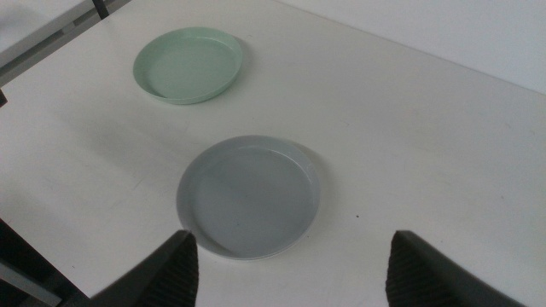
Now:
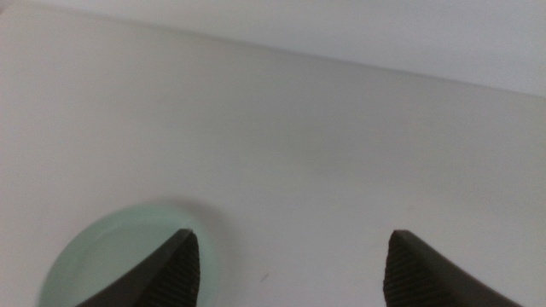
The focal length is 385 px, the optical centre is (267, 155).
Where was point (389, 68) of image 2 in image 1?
[517, 73]
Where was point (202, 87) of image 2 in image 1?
[333, 54]
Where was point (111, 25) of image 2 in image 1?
out of view
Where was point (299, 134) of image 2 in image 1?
[415, 110]
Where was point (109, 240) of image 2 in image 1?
[235, 153]
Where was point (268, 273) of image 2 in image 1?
[363, 212]
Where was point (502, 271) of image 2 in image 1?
out of view
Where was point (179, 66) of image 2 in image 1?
[316, 34]
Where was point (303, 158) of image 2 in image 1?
[414, 130]
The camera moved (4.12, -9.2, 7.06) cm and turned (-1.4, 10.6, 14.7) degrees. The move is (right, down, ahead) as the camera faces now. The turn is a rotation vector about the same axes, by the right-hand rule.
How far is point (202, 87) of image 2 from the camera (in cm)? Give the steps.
In image 1: (333, 54)
Lens distortion: small
Without the rotation = (333, 54) rotated by (1.4, -10.6, -14.7) degrees = (233, 40)
Disparity in y = 40 − 87 = -47 px
Pixels from centre = 40 − 155 = -115 px
Depth = (focal length × move down − pixels from centre × move ahead) / disparity = (385 × (-9.2) − (-115) × 7.06) / (-47) = (-3542 − (-811.9)) / (-47) = -2730.1 / (-47) = 58.1 cm
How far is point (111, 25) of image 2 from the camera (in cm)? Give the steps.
In image 1: out of view, so can't triangulate
Estimated depth ≈ 68.6 cm
